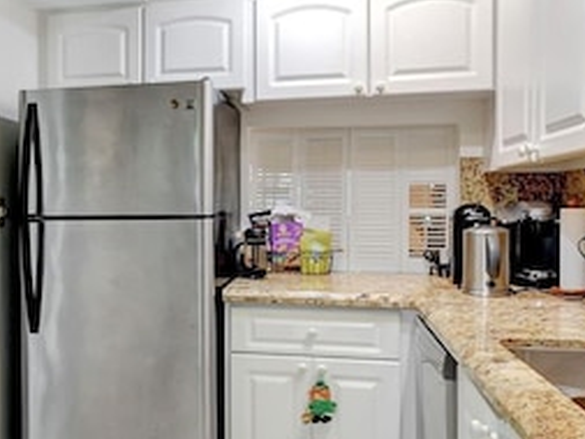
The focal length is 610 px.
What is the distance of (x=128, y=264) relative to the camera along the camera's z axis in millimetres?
2289

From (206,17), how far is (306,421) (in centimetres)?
171

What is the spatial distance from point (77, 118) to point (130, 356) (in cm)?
94

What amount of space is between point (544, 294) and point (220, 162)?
1.32 metres

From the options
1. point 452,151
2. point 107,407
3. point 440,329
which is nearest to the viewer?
point 440,329

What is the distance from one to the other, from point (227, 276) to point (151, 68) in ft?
3.22

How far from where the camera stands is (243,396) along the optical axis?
8.03 ft

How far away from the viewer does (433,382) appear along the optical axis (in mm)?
1975

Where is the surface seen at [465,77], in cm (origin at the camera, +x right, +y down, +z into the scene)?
(67, -59, 261)

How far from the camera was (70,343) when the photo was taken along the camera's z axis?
232 centimetres

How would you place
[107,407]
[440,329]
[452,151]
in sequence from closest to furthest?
[440,329], [107,407], [452,151]

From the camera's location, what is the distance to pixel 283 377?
2429 mm

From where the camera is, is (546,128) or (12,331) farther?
(12,331)

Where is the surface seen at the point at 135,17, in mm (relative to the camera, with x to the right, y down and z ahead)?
(-723, -926, 2637)

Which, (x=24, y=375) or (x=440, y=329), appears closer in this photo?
(x=440, y=329)

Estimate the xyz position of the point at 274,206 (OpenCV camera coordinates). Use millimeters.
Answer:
(-116, -73, 3043)

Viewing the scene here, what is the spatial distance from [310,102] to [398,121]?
41 cm

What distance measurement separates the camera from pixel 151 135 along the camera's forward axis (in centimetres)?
225

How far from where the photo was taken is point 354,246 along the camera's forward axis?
10.1 feet

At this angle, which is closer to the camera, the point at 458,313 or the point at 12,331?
the point at 458,313

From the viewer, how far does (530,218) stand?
272 centimetres

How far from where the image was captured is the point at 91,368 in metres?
2.33

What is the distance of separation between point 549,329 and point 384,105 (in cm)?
137
